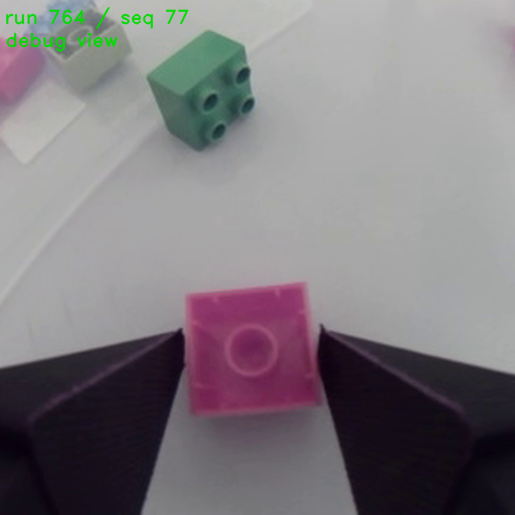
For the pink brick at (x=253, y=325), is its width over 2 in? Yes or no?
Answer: No
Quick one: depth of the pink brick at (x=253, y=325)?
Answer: 4 in
